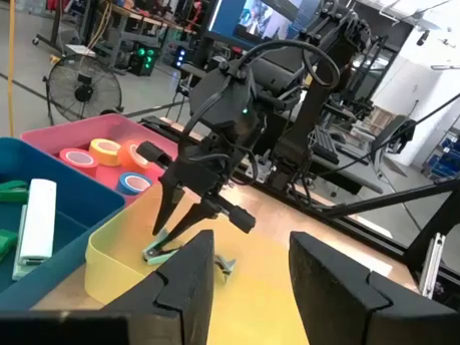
Not the pixel distance, the real one: how far is the orange tape roll at <134, 163> from the yellow roll at <103, 148>, in mm? Roughly is fine. Leave out the unit. -> 64
will need to grip the yellow roll at <103, 148>, how wide is it
[mm] Roughly is fine. Leave out the unit. -> 48
